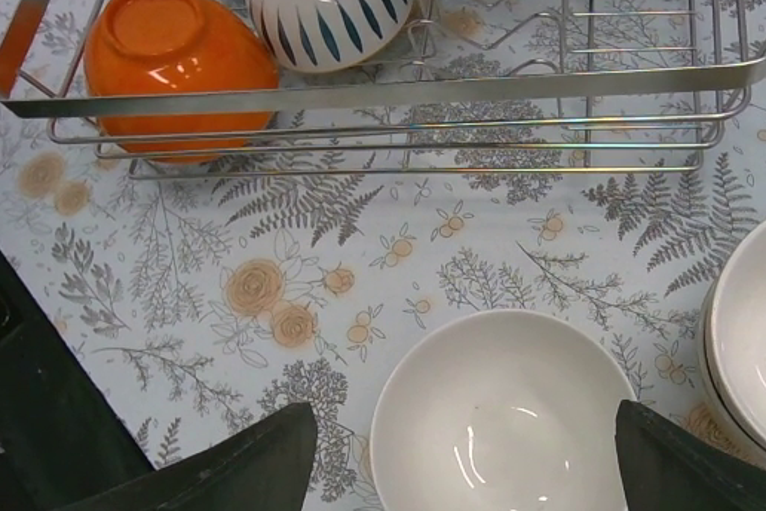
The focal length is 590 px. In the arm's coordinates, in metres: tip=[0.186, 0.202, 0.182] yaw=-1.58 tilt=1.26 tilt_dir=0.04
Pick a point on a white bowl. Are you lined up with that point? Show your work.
White bowl: pixel (493, 456)
Spot straight below the gripper: (518, 497)
Error right in the image ≈ -0.012 m
Error up in the image ≈ 0.021 m
Image right, in the arm's axes = (cos(yaw), sin(yaw)) = (cos(-1.58), sin(-1.58)) = (-0.009, -1.000)
Image up, in the arm's axes = (-sin(yaw), cos(yaw)) = (1.000, -0.009)
Move = error right × image right + error up × image up = -0.012 × (-0.009, -1.000) + 0.021 × (1.000, -0.009) = (0.021, 0.012) m
Goal = tip + move = (0.186, 0.202) + (0.021, 0.012) = (0.207, 0.214) m
Length of the move = √(0.021² + 0.012²) = 0.024 m
Lined up (within 0.02 m)? 0.024 ≥ 0.02, so no
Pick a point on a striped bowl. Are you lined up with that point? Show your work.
Striped bowl: pixel (322, 25)
Spot straight below the gripper: (518, 497)
Error right in the image ≈ -0.107 m
Error up in the image ≈ 0.274 m
Image right, in the arm's axes = (cos(yaw), sin(yaw)) = (cos(-1.58), sin(-1.58)) = (-0.009, -1.000)
Image up, in the arm's axes = (-sin(yaw), cos(yaw)) = (1.000, -0.009)
Move = error right × image right + error up × image up = -0.107 × (-0.009, -1.000) + 0.274 × (1.000, -0.009) = (0.275, 0.105) m
Goal = tip + move = (0.186, 0.202) + (0.275, 0.105) = (0.461, 0.307) m
Length of the move = √(0.275² + 0.105²) = 0.294 m
Lined up (within 0.02 m)? 0.294 ≥ 0.02, so no
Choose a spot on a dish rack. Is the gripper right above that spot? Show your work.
Dish rack: pixel (622, 77)
Spot straight below the gripper: (518, 497)
Error right in the image ≈ 0.059 m
Error up in the image ≈ 0.158 m
Image right, in the arm's axes = (cos(yaw), sin(yaw)) = (cos(-1.58), sin(-1.58)) = (-0.009, -1.000)
Image up, in the arm's axes = (-sin(yaw), cos(yaw)) = (1.000, -0.009)
Move = error right × image right + error up × image up = 0.059 × (-0.009, -1.000) + 0.158 × (1.000, -0.009) = (0.157, -0.060) m
Goal = tip + move = (0.186, 0.202) + (0.157, -0.060) = (0.343, 0.142) m
Length of the move = √(0.157² + (-0.060)²) = 0.168 m
Lined up (within 0.02 m)? 0.168 ≥ 0.02, so no
